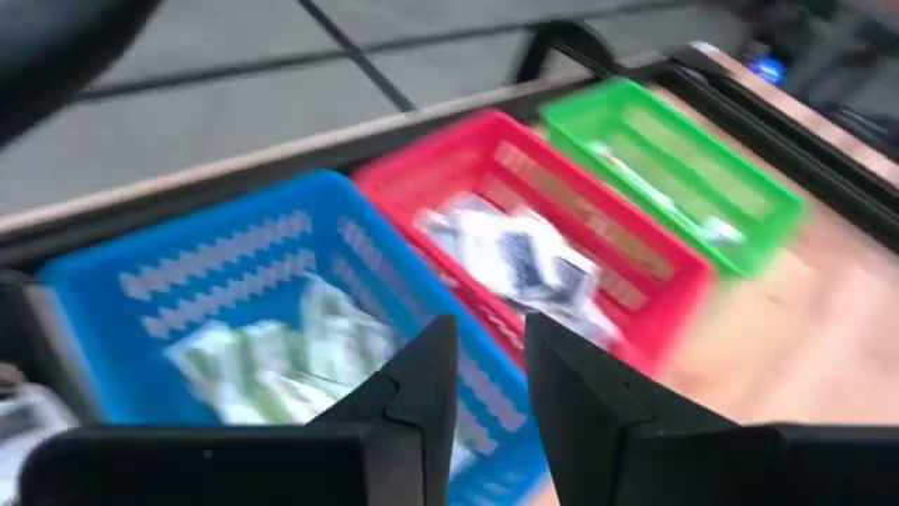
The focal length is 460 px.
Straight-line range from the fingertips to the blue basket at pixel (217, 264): 0.138 meters.
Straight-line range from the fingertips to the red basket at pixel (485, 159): 0.195 meters.
